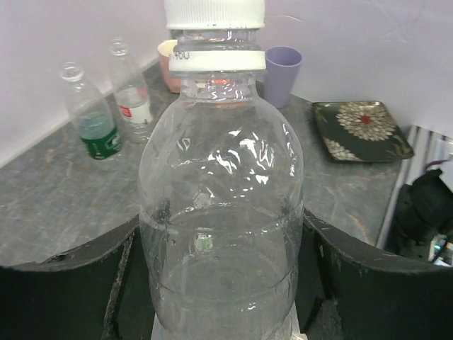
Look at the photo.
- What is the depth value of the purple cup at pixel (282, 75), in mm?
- That's 623 millimetres.
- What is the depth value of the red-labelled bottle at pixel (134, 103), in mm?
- That's 530 millimetres.
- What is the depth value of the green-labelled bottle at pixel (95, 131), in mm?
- That's 475 millimetres.
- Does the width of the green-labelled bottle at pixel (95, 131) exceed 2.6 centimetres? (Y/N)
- Y
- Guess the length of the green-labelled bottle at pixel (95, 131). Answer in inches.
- Around 6.8 inches long.
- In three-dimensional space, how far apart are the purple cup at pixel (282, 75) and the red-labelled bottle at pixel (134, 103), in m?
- Roughly 0.328 metres.
